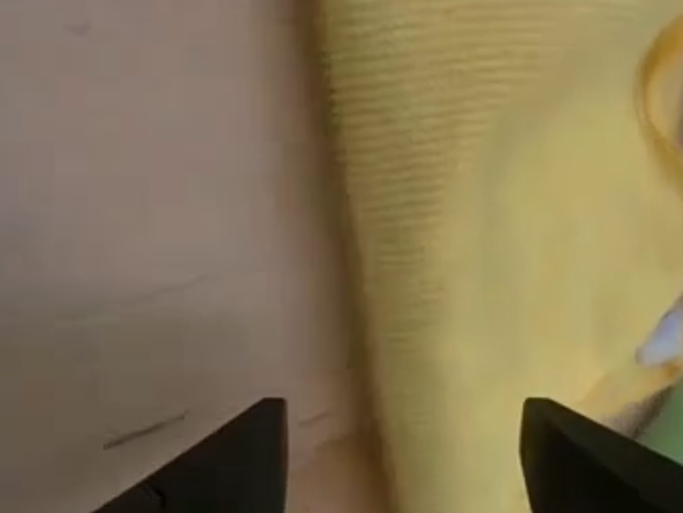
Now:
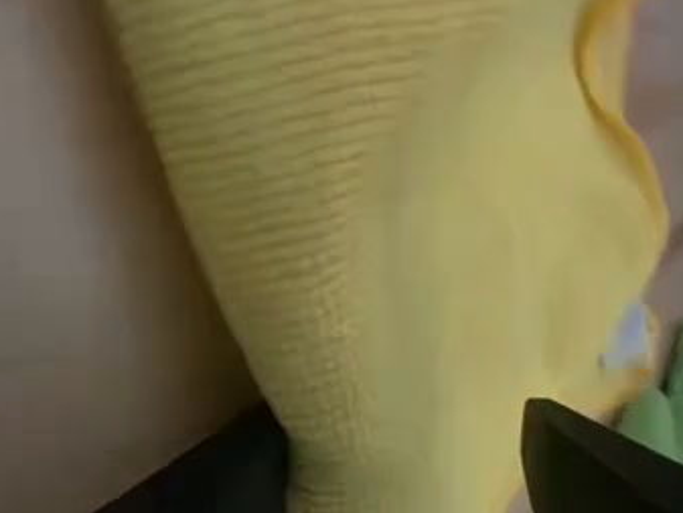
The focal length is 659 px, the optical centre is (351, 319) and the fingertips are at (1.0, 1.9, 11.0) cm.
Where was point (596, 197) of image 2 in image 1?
[645, 211]
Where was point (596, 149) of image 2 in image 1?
[649, 167]
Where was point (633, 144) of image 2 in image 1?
[681, 163]
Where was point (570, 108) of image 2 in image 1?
[629, 133]
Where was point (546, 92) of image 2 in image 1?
[609, 119]
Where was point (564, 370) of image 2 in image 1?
[607, 361]
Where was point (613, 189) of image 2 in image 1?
[661, 203]
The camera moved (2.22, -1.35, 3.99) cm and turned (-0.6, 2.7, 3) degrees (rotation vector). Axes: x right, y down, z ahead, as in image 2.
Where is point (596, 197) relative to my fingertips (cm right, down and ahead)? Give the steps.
In image 1: (645, 211)
Lens distortion: small
Without the rotation = (645, 211) rotated by (0.6, -2.7, -3) degrees = (603, 192)
Shift in x = 603 - 596 = 7 px, too small to triangulate
Depth ≈ 16.6 cm
Right of the camera = (x - centre x) × depth / focal length = (596 - 351) × 16.6 / 659 = 6.2 cm
Down from the camera = (y - centre y) × depth / focal length = (197 - 319) × 16.6 / 659 = -3.1 cm
Offset = (right, down, depth) - fingertips = (6.2, -3.1, 16.6) - (1.0, 1.9, 11.0) = (5.2, -5.0, 5.6) cm
Between the fingers? no
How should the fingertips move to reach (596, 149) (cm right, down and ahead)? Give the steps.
In image 1: (649, 167)
Lens distortion: too large to triangulate
Depth ≈ 16.3 cm
Right of the camera = (x - centre x) × depth / focal length = (596 - 351) × 16.3 / 659 = 6.1 cm
Down from the camera = (y - centre y) × depth / focal length = (149 - 319) × 16.3 / 659 = -4.2 cm
Offset = (right, down, depth) - fingertips = (6.1, -4.2, 16.3) - (1.0, 1.9, 11.0) = (5.1, -6.1, 5.3) cm
Between the fingers? no
